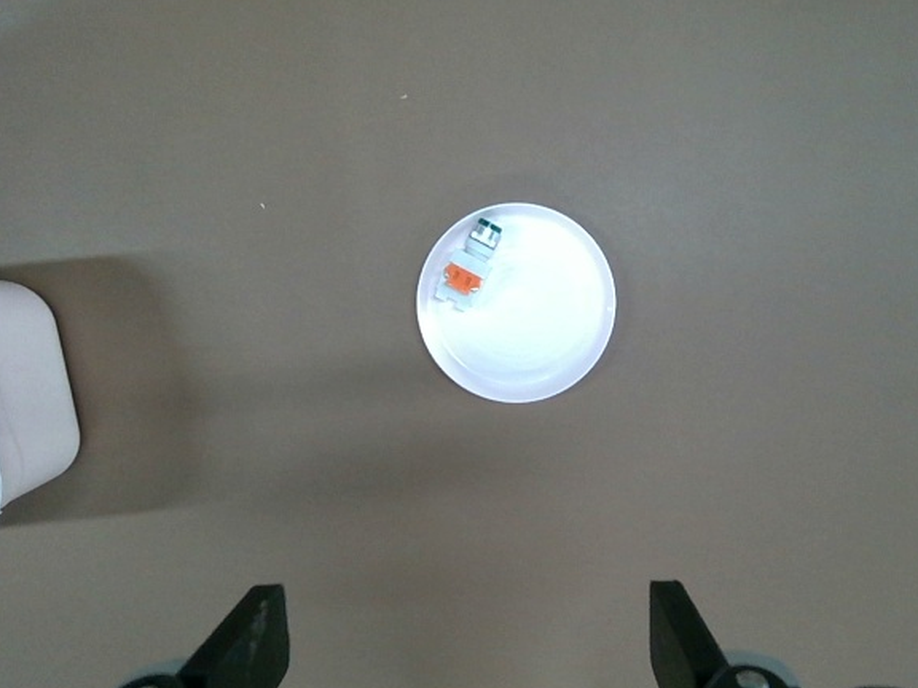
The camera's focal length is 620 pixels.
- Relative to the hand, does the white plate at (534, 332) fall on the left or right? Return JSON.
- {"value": "right"}
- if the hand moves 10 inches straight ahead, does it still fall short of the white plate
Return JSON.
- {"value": true}
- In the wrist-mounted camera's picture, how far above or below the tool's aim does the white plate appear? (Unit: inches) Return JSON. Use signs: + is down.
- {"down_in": -1.8}
